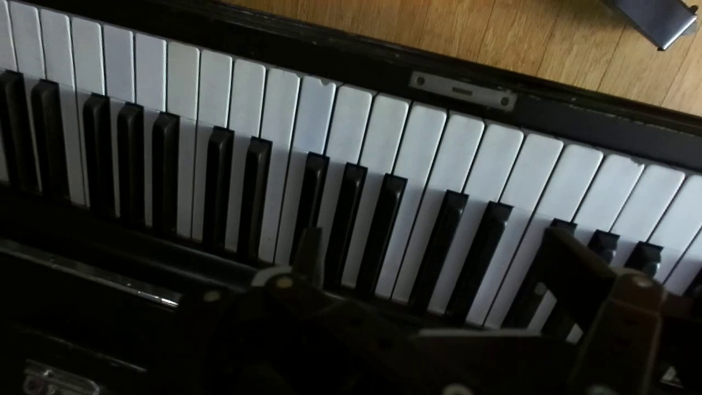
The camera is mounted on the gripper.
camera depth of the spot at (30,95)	29.7 cm
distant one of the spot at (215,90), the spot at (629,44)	the spot at (629,44)
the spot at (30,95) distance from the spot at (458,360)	35.3 cm
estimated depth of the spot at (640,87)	85.8 cm
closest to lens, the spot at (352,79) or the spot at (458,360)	the spot at (458,360)
